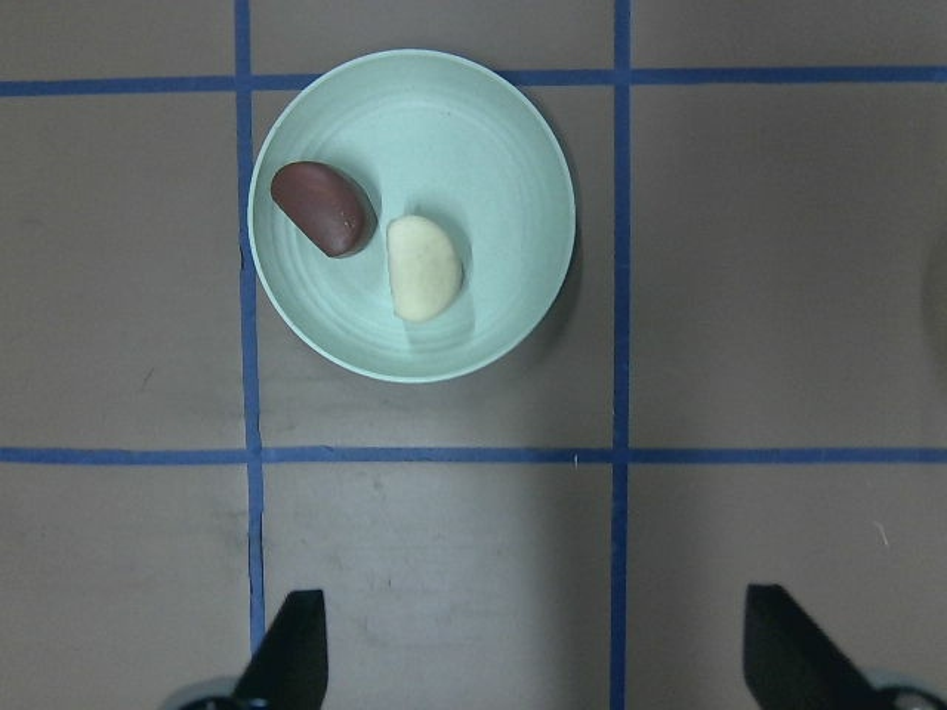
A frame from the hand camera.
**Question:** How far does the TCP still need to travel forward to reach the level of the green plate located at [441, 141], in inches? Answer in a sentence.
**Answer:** Along where the gripper points, the separation between its tips and the green plate located at [441, 141] is 11.6 in.

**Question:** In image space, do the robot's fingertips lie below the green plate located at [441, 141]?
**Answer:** Yes.

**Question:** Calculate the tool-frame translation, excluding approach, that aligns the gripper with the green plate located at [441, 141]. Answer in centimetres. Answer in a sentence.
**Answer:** In the gripper's frame, pointing the fingers straight at the green plate located at [441, 141] calls for a shift of 3.5 cm to the left and 16.5 cm up.

